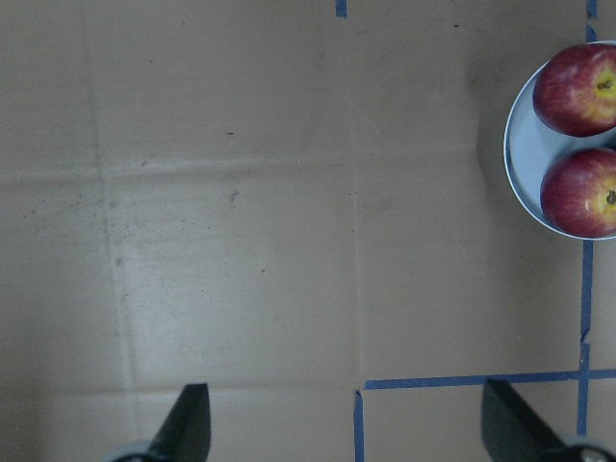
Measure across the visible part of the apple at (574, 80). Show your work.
True size ~ 7.4 cm
Edges: (574, 46), (574, 136)
Size in pixels = 136 - 46 = 90 px
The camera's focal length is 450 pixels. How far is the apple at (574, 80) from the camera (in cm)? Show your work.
Depth = focal length * true size / size in pixels = 450 * 7.4 / 90 = 37.0 cm
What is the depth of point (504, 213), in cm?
44.8
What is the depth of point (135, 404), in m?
0.479
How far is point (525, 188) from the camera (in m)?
0.437
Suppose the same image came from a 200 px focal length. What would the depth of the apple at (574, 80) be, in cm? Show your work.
Depth = focal length * true size / size in pixels = 200 * 7.4 / 90 = 16.4 cm
